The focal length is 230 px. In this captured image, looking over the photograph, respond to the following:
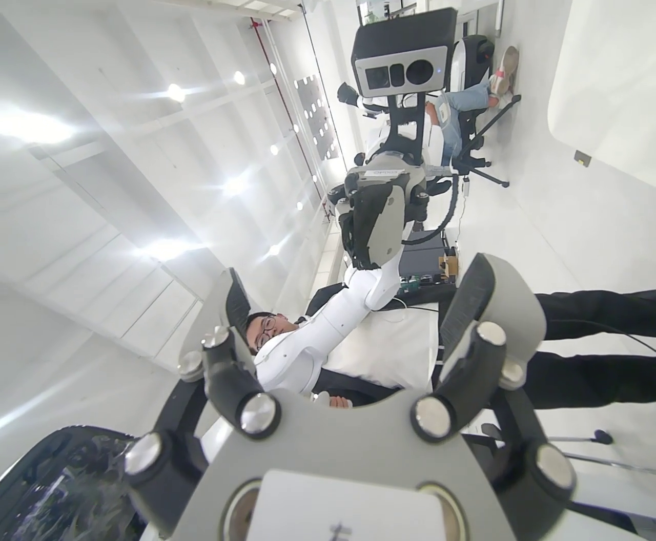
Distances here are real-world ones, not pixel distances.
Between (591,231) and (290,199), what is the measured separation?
202.24 inches

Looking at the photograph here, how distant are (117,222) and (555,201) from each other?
456.3 centimetres

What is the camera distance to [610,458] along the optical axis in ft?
3.537

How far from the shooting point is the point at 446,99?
198.0 centimetres

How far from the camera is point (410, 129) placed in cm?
22.2

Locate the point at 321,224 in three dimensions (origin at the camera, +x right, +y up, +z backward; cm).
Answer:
(-73.9, 80.1, -639.0)

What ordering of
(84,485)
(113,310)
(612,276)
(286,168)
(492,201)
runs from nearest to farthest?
(84,485) → (612,276) → (492,201) → (113,310) → (286,168)

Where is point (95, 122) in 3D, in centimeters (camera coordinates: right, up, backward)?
(-306.1, 158.2, -276.7)

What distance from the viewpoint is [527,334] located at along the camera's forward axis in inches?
2.81

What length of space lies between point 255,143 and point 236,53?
1707 millimetres

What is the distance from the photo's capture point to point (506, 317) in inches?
2.86

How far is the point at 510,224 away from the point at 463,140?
0.887 metres

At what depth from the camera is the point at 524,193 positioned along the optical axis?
183.2 centimetres

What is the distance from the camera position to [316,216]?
20.462 ft

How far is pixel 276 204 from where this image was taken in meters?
5.077

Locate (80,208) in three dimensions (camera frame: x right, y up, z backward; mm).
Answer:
(-3126, 516, -2668)

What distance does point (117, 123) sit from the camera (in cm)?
288.3

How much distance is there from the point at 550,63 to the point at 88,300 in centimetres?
478.1

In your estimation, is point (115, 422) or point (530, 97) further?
point (115, 422)

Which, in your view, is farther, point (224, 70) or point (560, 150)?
point (224, 70)

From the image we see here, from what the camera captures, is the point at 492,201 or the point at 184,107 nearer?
the point at 492,201

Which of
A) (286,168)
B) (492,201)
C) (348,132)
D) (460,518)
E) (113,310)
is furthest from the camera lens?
(348,132)

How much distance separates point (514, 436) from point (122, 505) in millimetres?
599
